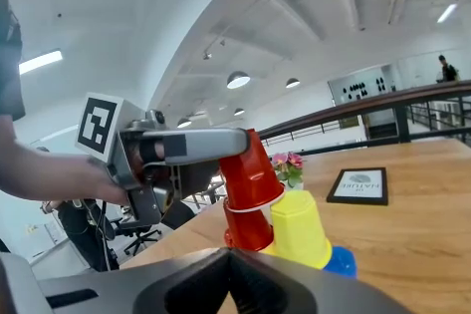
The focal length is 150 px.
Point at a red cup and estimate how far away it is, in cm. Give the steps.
Location: (253, 185)
Endpoints: (225, 182), (269, 161)
Size in pixels = √((269 − 225)² + (182 − 161)²) = 49 px
Physical size ≈ 5.1 cm
Distance from the camera = focal length × physical size ÷ size in pixels = 150 × 5.1 ÷ 49 = 15.6 cm
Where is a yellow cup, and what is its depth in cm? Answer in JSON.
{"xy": [302, 242], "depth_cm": 13.4}
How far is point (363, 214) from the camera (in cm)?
25.6
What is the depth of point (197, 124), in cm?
574.2
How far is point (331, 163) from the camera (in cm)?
58.0
